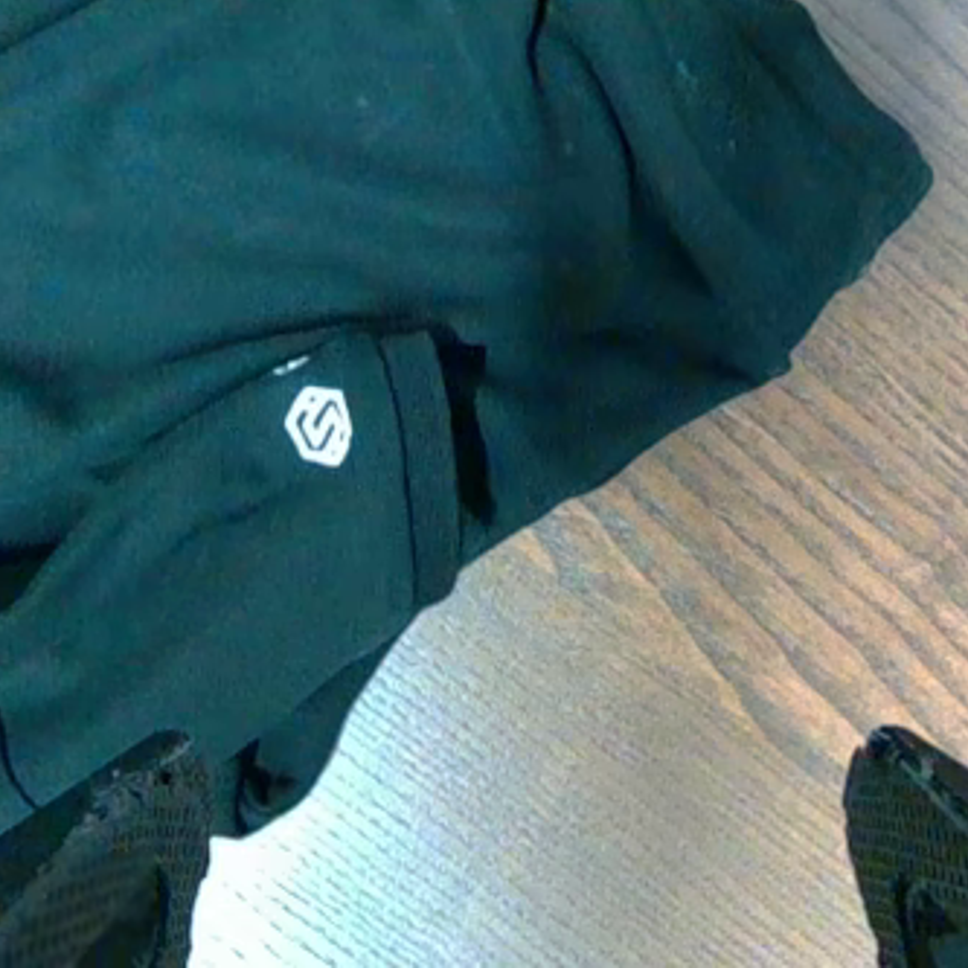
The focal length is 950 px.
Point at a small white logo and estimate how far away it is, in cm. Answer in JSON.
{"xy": [315, 417], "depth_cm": 22.8}
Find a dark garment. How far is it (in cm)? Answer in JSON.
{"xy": [91, 202], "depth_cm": 25.1}
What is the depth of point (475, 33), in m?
0.263
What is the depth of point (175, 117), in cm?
25.5
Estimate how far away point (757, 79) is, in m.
0.270
